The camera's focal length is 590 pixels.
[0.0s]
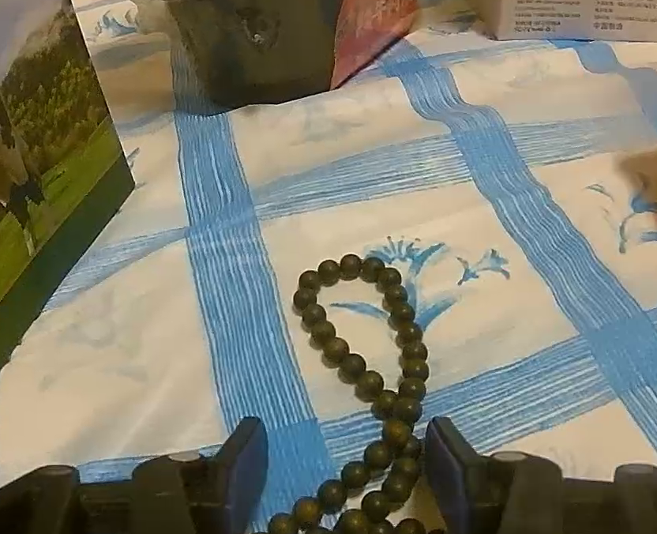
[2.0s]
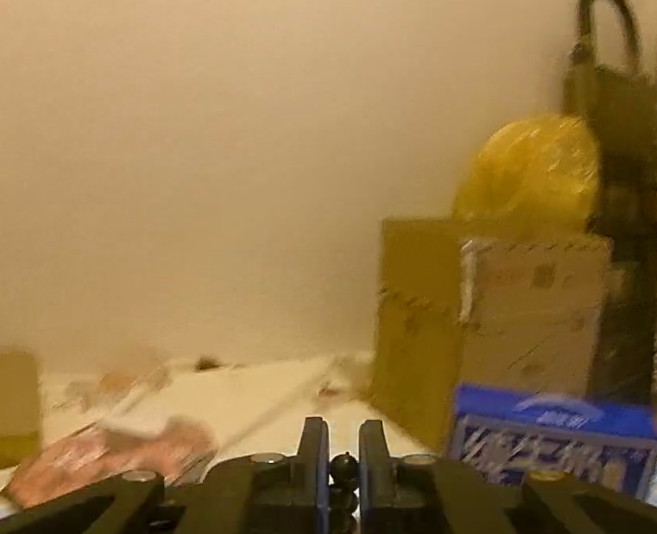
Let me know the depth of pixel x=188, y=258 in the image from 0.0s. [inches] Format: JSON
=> {"estimate_in": 8.8}
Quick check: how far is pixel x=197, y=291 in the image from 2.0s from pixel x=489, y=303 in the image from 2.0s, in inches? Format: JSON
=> {"estimate_in": 25.4}
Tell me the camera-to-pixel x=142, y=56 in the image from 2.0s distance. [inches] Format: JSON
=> {"estimate_in": 44.8}
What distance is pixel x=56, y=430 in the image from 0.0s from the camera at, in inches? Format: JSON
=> {"estimate_in": 6.9}
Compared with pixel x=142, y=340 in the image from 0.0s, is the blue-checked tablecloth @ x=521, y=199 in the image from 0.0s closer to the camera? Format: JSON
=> {"estimate": false}
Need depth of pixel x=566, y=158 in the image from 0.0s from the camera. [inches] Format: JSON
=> {"estimate_in": 9.9}
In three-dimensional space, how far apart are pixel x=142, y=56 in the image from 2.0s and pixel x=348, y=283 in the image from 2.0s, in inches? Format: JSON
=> {"estimate_in": 29.0}
